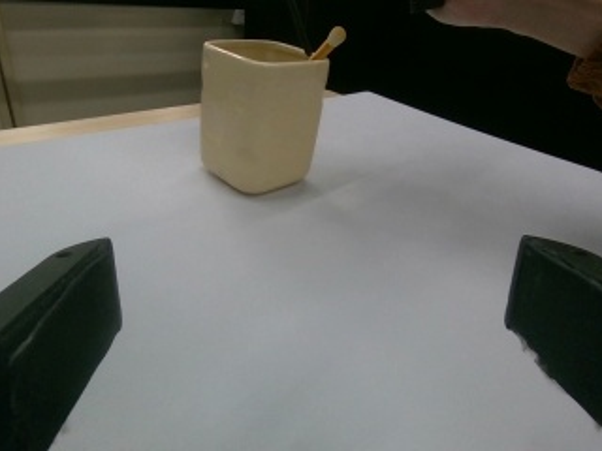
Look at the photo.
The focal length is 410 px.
From this photo, how wide is the cream square cup at (264, 85), in inches?
=> roughly 3.8 in
Quick question, how long is the cream square cup at (264, 85), in inches?
=> roughly 5.4 in
Give me the depth of the small wooden stick at (335, 38). Report lengths in inches.
=> roughly 12.5 in
How far away from the viewer does the cream square cup at (264, 85) sit, in inches?
=> roughly 11.5 in
